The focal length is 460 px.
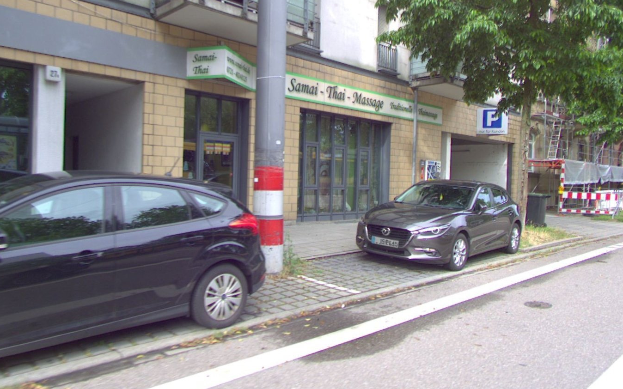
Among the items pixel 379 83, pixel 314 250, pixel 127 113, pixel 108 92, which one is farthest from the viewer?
pixel 379 83

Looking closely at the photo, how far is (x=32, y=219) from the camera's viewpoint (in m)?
4.51

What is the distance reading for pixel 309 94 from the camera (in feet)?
39.2

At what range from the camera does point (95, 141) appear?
34.7ft

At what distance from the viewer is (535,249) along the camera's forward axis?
34.3 ft

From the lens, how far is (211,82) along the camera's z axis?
9.76 meters

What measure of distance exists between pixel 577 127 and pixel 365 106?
18.6 metres

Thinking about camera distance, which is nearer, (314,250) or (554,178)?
(314,250)

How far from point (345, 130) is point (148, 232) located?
34.1ft

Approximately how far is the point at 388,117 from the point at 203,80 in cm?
683

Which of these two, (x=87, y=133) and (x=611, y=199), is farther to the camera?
(x=611, y=199)

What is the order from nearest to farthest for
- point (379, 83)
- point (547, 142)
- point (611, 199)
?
point (379, 83) < point (611, 199) < point (547, 142)

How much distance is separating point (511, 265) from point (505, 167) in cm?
1473

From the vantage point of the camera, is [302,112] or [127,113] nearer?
[127,113]

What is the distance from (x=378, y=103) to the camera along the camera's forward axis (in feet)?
46.4

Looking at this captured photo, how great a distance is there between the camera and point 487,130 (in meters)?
18.8

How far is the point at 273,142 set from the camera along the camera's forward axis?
36.7 feet

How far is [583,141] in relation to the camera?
29.3 m

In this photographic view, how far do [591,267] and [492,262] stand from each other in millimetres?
1728

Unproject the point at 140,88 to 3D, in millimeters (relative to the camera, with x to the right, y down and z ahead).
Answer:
(-3470, -2056, 8943)

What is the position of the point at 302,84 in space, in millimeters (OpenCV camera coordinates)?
(-255, -2728, 11747)

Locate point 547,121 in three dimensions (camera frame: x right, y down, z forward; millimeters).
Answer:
(11790, -3554, 24330)

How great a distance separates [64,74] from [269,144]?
4.74 m
